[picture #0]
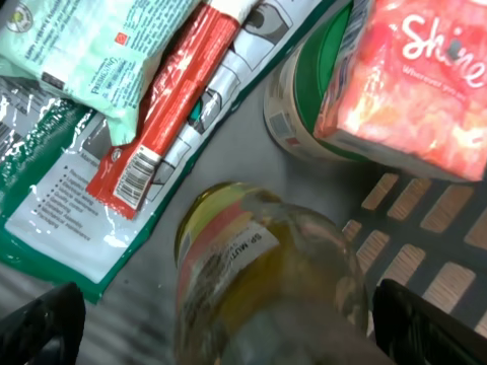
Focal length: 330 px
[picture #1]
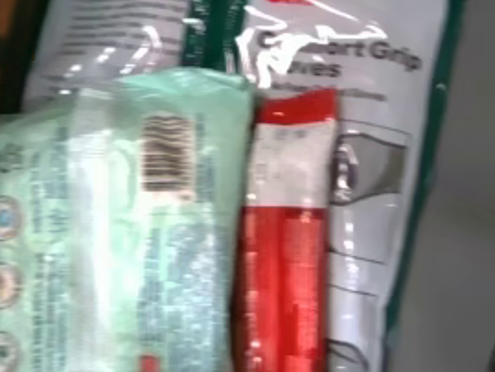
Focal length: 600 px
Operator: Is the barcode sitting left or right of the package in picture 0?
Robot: left
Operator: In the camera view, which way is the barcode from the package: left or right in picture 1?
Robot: left
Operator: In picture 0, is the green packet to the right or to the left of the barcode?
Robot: left
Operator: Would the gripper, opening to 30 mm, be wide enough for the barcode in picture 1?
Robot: yes
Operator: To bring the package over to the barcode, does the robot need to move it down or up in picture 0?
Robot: down
